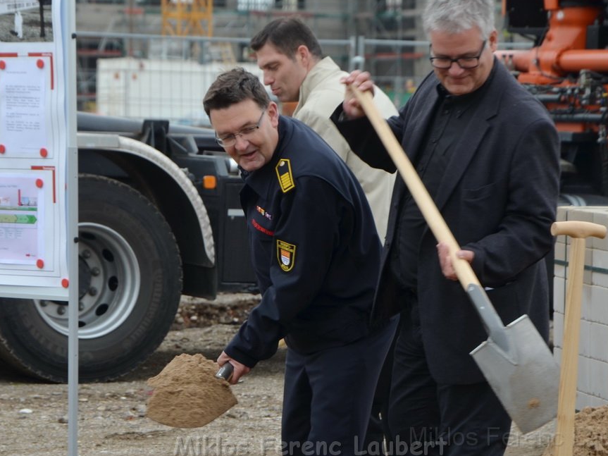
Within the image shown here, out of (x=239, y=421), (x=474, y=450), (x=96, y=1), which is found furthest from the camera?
(x=96, y=1)

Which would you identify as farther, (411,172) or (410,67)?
(410,67)

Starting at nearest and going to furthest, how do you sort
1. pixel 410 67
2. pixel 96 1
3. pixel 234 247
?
1. pixel 234 247
2. pixel 410 67
3. pixel 96 1

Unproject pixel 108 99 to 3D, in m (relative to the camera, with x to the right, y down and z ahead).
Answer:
(-2.70, -1.79, 30.11)

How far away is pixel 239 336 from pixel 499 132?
111 centimetres

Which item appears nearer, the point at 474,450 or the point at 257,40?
the point at 474,450

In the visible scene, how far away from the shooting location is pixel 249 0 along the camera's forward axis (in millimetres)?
77239

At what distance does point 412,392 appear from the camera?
6.90 meters

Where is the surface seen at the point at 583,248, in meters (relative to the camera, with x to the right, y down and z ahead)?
(0.83, 0.06, 6.46)

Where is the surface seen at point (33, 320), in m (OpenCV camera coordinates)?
(-1.52, 0.52, 12.21)

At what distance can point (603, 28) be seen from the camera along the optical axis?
16.9 m

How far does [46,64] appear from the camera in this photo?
27.2ft

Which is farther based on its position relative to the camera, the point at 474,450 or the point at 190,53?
the point at 190,53

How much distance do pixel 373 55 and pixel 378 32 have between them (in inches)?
1906

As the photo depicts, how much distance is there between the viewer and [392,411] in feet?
23.1

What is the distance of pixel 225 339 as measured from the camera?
15.6m

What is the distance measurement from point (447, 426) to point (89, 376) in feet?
21.3

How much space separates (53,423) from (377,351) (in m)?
4.34

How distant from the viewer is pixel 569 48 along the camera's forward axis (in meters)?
17.1

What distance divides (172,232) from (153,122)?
95cm

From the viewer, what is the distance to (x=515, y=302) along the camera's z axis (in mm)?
6378

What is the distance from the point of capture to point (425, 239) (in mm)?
6476

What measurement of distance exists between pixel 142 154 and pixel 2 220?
168 inches
